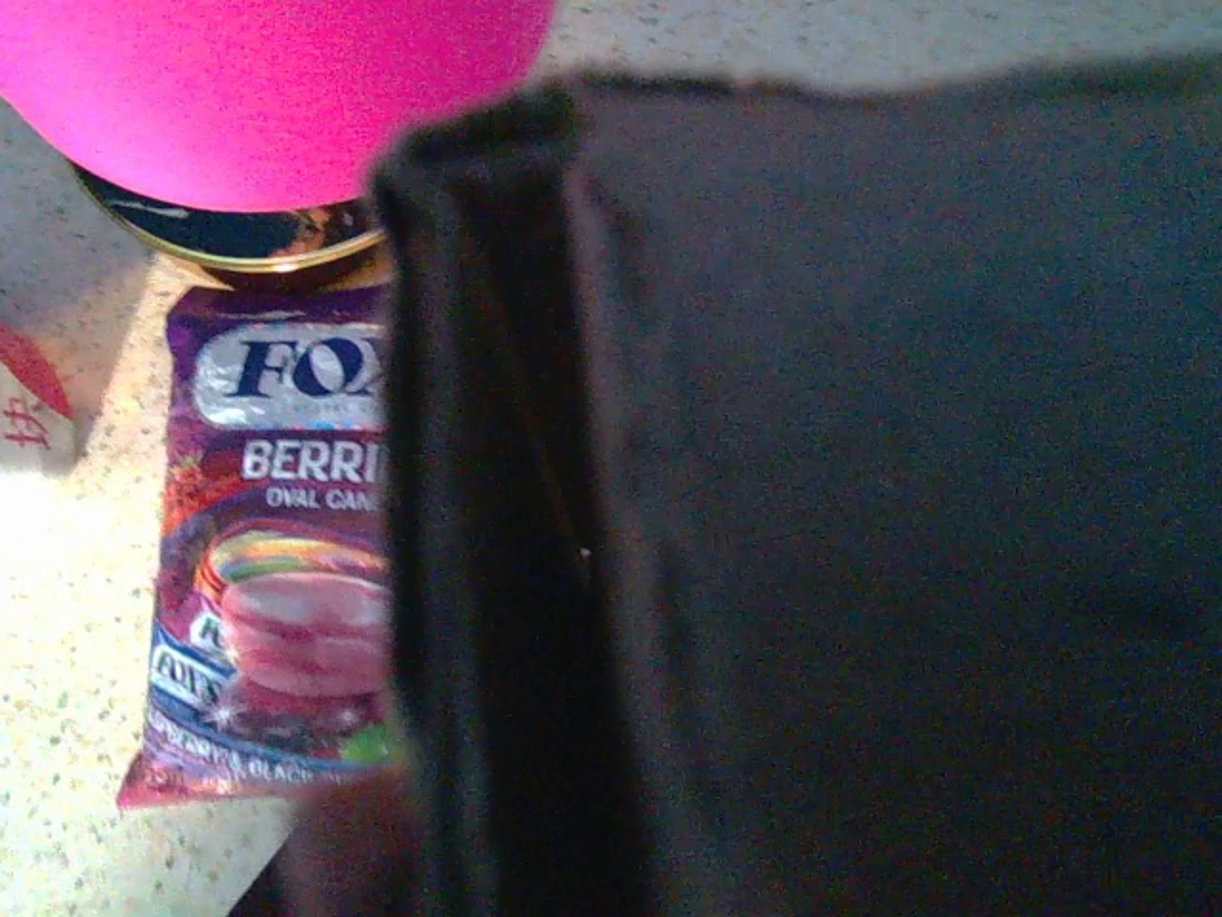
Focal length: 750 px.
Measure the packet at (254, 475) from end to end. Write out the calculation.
True size ~ 14.6 cm
Edge pixels: (254, 295), (254, 793)
Apparent size = 793 - 295 = 498 px
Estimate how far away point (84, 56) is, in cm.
8.2
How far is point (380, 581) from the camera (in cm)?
19.9
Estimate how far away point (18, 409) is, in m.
0.214
